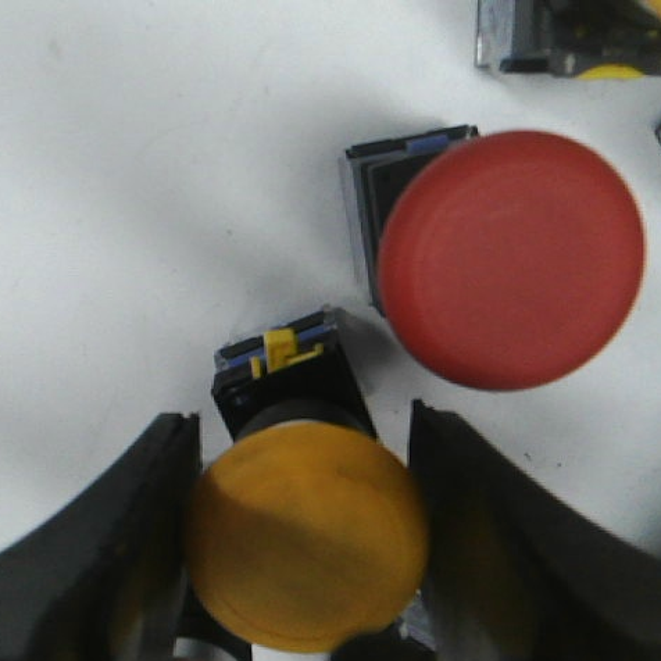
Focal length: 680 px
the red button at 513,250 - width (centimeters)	3.8
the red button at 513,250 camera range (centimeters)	9.5
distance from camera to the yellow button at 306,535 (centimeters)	10.1
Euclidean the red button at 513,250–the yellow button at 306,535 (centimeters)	5.1
